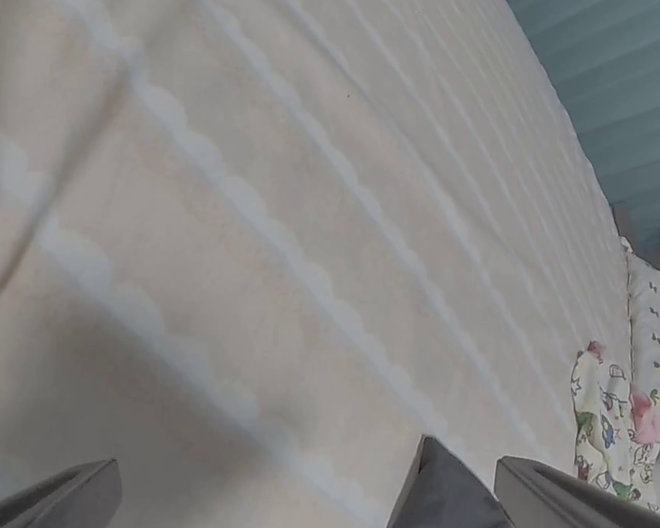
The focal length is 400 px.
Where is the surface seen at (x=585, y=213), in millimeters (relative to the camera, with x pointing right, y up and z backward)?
(590, 118, -841)

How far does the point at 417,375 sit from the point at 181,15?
256 mm

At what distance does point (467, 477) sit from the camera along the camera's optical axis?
9.74 inches

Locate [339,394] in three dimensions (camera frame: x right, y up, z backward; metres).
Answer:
(0.005, -0.069, -0.206)

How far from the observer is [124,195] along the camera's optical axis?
0.148 metres

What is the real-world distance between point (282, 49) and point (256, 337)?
0.581ft

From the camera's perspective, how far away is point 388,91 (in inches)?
12.28

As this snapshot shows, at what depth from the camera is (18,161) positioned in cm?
11.8

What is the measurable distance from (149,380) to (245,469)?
0.192 ft

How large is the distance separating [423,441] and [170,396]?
0.174 m

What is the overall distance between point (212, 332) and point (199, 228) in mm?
46

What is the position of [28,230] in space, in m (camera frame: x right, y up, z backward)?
(-0.105, 0.012, -0.118)

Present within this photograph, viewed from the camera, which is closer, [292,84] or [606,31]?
[292,84]

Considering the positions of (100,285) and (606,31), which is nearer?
(100,285)

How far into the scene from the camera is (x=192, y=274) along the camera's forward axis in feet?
0.535

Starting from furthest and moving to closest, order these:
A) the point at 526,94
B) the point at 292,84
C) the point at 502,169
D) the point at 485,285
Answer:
the point at 526,94, the point at 502,169, the point at 485,285, the point at 292,84

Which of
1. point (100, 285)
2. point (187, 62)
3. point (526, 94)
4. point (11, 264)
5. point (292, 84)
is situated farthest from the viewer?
point (526, 94)

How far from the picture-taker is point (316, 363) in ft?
0.656

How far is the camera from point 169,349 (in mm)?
149

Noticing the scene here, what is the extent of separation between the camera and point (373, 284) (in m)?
0.243

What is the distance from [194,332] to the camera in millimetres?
158

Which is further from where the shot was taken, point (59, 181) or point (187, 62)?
point (187, 62)

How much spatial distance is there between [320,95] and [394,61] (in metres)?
0.128
